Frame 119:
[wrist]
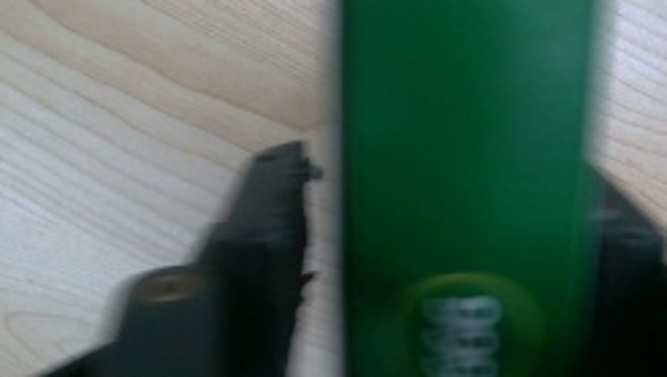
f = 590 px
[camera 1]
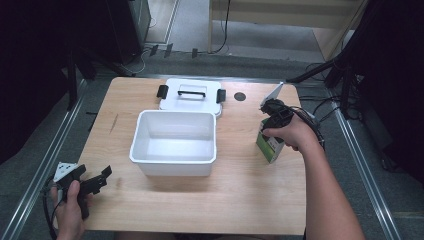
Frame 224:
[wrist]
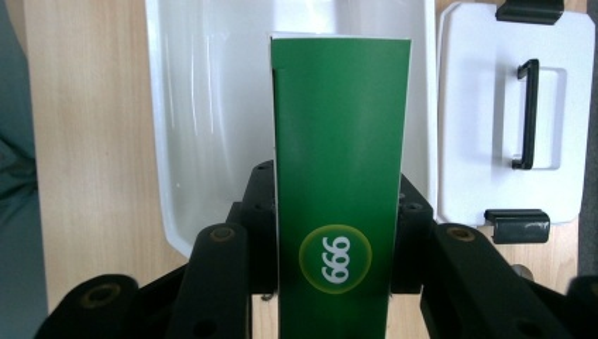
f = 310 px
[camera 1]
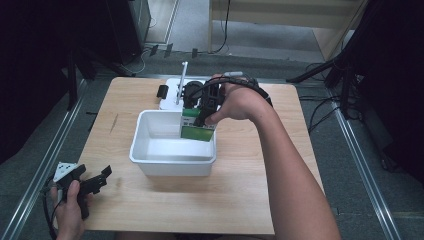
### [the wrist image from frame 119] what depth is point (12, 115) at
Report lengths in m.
About 0.207 meters.

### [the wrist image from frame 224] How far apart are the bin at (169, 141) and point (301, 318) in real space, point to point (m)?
About 0.147 meters.

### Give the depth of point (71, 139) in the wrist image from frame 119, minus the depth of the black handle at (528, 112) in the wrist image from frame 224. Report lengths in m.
-0.083 meters.

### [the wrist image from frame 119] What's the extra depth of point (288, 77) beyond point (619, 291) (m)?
About 0.121 meters.

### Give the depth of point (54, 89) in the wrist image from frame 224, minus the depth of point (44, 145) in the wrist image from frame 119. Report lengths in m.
0.077 meters.

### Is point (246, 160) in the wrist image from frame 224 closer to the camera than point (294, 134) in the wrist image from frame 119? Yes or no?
No.

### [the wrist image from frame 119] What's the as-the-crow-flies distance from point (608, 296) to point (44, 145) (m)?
About 0.192 meters.

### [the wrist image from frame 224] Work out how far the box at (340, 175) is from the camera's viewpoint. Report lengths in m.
About 0.068 meters.

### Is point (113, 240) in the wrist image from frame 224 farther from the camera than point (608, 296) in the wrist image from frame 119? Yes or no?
Yes.

